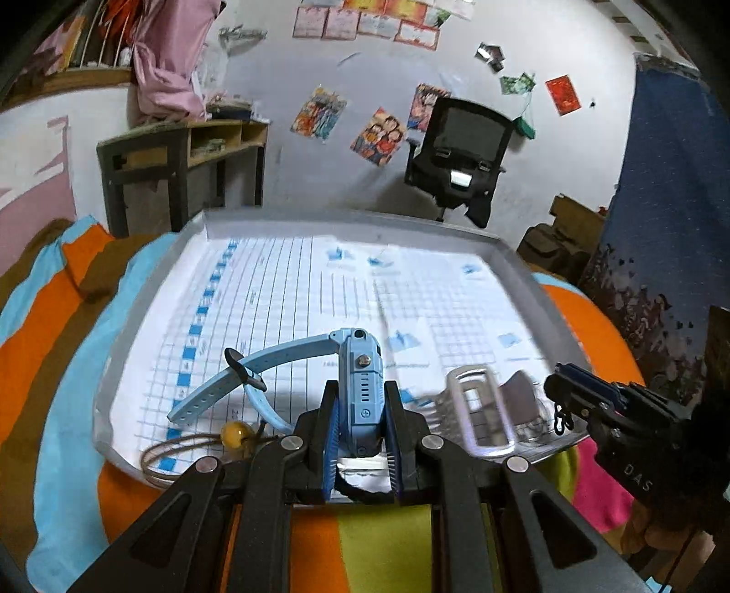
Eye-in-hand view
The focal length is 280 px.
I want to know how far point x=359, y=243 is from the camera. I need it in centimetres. The camera is 29.4 centimetres from point x=359, y=243.
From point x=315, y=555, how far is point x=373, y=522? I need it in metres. Just about 0.040 metres.
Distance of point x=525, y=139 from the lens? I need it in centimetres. Approximately 159.2 centimetres.
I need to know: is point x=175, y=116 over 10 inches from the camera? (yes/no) Yes.
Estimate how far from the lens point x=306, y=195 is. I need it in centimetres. I'd say 184.9 centimetres.
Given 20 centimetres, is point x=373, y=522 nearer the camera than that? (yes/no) Yes.
